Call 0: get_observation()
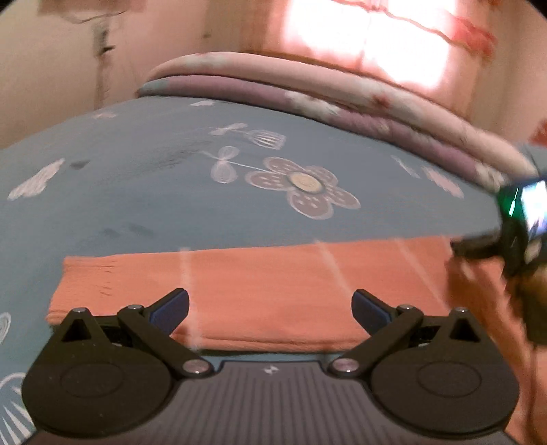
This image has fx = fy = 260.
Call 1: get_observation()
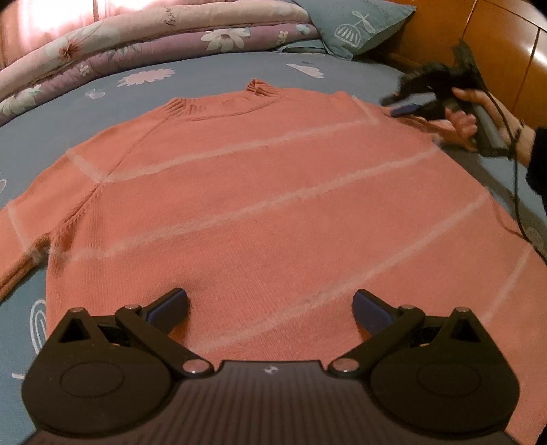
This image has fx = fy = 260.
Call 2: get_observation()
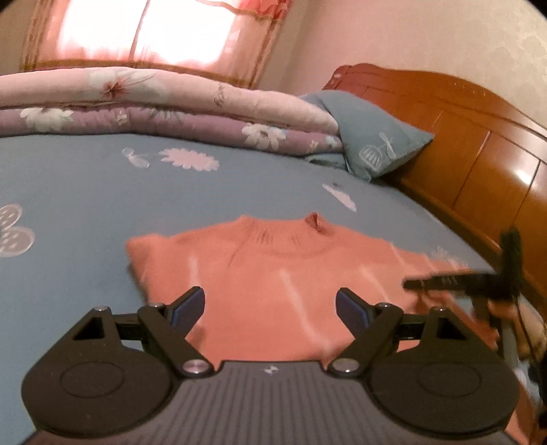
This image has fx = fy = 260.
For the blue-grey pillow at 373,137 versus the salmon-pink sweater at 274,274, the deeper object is the blue-grey pillow.
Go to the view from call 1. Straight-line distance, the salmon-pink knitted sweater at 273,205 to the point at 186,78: 43.8 centimetres.
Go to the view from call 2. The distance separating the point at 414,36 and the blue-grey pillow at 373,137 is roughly 88.5 centimetres.
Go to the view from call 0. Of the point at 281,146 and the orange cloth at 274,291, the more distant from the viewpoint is the point at 281,146.
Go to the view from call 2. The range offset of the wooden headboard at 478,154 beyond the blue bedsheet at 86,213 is 43.5 centimetres.
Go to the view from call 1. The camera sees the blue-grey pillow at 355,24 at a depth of 64.8 centimetres.
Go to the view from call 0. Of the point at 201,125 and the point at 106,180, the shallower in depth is the point at 106,180.
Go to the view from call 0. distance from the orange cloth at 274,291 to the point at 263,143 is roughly 36.7 centimetres
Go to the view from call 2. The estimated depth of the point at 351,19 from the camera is 137.4 centimetres.
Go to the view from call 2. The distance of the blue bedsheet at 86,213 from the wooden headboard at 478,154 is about 119.7 centimetres.
